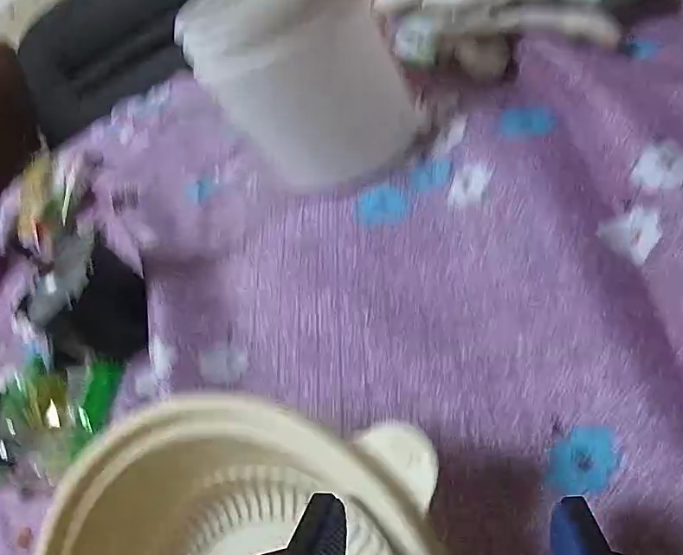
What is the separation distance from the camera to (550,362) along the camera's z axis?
0.160 metres

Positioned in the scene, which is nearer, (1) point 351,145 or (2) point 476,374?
(2) point 476,374

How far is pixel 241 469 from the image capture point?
152 millimetres

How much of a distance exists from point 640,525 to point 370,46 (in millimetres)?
209

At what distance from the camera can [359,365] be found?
19.5 cm

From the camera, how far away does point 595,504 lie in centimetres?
12.9

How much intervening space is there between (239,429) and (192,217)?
0.633 ft

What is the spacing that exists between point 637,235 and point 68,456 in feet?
0.886

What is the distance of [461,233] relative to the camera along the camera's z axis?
209 mm

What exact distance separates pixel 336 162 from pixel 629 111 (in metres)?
0.133

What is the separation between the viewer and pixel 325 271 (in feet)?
0.761

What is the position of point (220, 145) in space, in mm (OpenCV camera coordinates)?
(-80, -87, 335)

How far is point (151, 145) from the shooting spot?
378 mm

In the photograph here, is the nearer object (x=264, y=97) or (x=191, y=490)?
(x=191, y=490)

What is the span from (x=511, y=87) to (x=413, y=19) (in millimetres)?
79

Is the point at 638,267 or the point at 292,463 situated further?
the point at 638,267

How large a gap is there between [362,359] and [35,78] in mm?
1553

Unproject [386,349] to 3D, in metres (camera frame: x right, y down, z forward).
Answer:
(0.016, 0.026, 0.194)

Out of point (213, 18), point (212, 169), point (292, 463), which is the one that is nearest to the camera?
point (292, 463)

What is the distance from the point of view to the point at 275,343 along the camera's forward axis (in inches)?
8.72

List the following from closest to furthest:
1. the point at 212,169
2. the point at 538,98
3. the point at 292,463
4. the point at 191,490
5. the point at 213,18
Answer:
the point at 292,463
the point at 191,490
the point at 213,18
the point at 538,98
the point at 212,169

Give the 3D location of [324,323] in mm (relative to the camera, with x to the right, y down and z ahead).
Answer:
(-7, 18, 215)

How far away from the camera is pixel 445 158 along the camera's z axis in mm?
237
